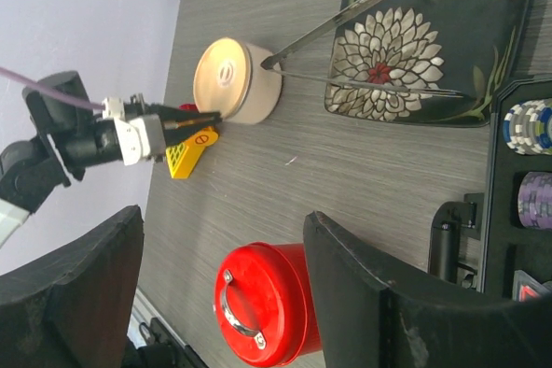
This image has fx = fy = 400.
The red canister at (269, 305) sits 13 inches from the camera.
The sideways correction needed to align the end effector with the dark flowered tray at (418, 53) is 8 inches to the right.
Along the gripper's pointing direction, the dark flowered tray at (418, 53) lies ahead of the fingertips by 11 inches.
With the gripper as reference, the red canister at (269, 305) sits to the right.
